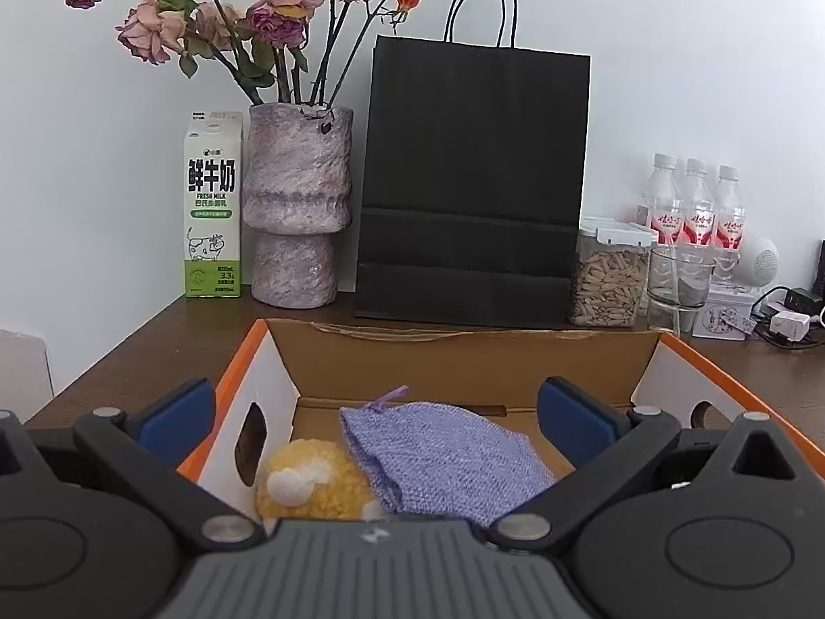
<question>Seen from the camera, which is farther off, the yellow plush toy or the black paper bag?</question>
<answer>the black paper bag</answer>
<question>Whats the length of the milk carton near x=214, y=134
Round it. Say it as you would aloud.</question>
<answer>nine inches</answer>
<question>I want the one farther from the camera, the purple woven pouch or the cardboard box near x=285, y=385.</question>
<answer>the cardboard box</answer>
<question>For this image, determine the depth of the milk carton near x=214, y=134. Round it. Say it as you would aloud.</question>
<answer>twenty-three inches</answer>
